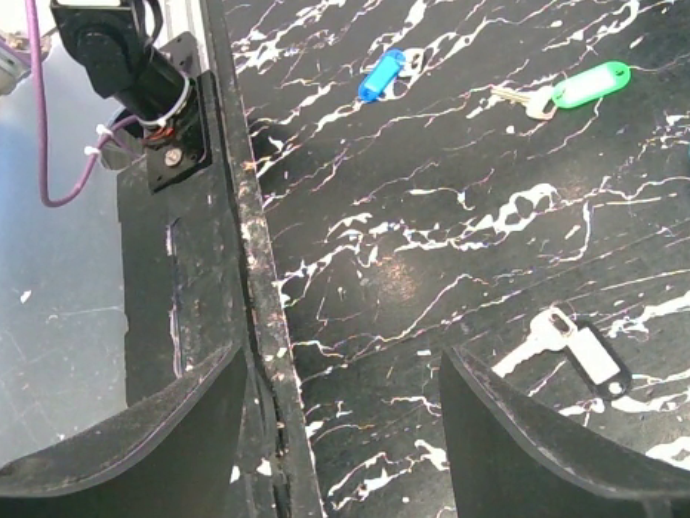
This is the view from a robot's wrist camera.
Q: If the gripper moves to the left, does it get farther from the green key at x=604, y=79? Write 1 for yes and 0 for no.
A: 1
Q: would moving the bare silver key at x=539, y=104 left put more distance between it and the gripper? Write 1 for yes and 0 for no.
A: 0
